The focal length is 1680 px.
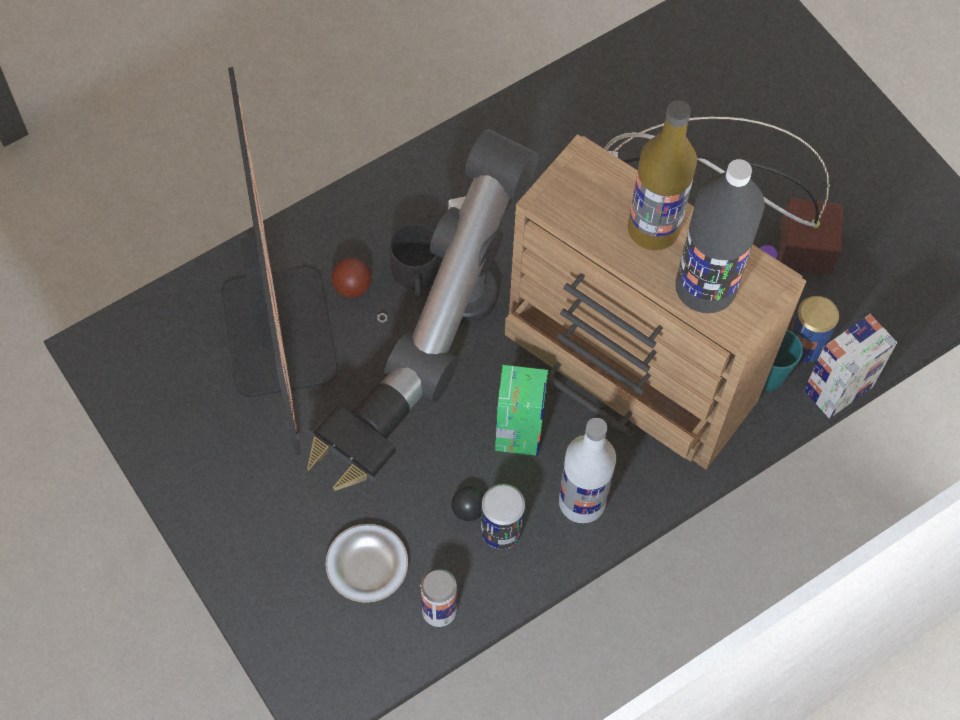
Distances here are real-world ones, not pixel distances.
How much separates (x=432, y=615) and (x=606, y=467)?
0.35 meters

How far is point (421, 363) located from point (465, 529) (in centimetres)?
27.7

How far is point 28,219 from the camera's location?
3.88 meters

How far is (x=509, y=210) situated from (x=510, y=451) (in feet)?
1.49

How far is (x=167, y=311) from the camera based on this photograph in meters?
2.83

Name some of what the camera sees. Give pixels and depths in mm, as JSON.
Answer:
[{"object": "ball", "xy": [351, 278], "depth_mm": 2791}, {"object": "bottle", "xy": [663, 182], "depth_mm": 2244}]

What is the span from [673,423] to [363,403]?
48.0 cm

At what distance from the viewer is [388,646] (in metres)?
2.59

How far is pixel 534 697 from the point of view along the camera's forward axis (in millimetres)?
3415

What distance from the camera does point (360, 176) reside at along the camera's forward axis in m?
2.95

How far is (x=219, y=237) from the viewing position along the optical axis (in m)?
3.86

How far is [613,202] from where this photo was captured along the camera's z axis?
2443 mm

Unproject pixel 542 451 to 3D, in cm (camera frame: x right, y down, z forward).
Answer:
(10.2, 14.9, 273.1)

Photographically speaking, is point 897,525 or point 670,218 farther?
point 670,218

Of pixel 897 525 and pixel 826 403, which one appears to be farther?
pixel 826 403

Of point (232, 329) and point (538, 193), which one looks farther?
point (232, 329)

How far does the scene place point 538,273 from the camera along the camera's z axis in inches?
99.97

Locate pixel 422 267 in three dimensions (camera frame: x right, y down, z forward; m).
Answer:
(-0.095, -0.154, 2.790)
